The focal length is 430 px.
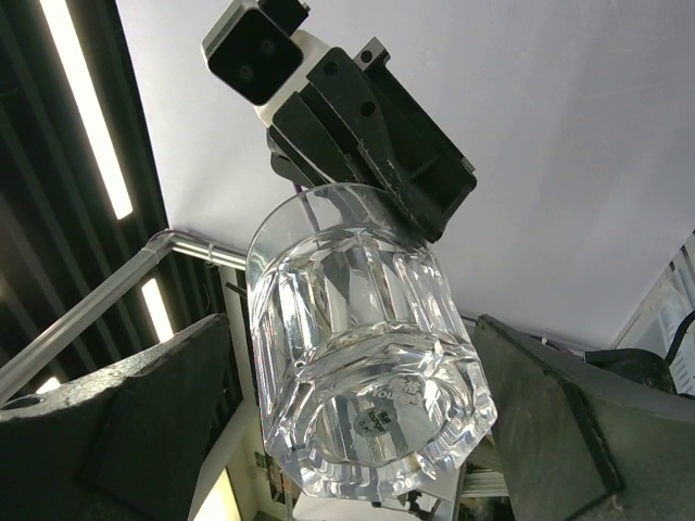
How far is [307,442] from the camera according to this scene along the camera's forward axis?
0.112 metres

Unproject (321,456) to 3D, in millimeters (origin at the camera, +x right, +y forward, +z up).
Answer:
(-8, 115, -52)

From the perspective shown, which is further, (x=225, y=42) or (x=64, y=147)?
(x=64, y=147)

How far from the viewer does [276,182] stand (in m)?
0.767

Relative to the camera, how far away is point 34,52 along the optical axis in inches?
63.92

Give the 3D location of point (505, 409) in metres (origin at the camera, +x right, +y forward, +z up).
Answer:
(0.042, 0.115, -0.039)

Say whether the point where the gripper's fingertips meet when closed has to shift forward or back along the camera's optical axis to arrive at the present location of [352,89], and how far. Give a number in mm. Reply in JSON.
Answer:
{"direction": "forward", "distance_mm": 53}

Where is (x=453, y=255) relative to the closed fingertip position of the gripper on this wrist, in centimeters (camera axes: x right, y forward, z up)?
(17.8, 59.2, 3.6)

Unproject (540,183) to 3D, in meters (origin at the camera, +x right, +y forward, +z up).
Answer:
(0.272, 0.610, 0.117)

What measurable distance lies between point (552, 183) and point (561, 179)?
14 millimetres

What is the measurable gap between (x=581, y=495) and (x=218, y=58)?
0.786 feet

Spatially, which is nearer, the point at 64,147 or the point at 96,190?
the point at 64,147

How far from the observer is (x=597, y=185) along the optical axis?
584 mm

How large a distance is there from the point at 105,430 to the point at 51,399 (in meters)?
0.011

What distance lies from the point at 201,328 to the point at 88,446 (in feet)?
0.181

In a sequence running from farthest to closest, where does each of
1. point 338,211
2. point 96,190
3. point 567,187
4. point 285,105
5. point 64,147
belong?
point 96,190
point 64,147
point 567,187
point 285,105
point 338,211

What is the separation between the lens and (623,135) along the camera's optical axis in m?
0.534

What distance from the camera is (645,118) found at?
51.4cm

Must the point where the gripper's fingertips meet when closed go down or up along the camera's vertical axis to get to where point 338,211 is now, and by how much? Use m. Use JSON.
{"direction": "up", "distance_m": 0.039}

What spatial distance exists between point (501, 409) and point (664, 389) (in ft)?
1.122

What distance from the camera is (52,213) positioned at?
186.2 centimetres

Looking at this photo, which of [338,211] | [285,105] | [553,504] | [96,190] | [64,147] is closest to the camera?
[553,504]

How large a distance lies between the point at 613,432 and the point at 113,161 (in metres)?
2.415

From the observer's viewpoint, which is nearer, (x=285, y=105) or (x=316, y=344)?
(x=316, y=344)

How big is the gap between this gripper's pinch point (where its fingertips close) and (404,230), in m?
0.039

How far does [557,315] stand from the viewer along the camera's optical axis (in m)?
0.745

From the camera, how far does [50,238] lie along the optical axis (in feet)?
6.193
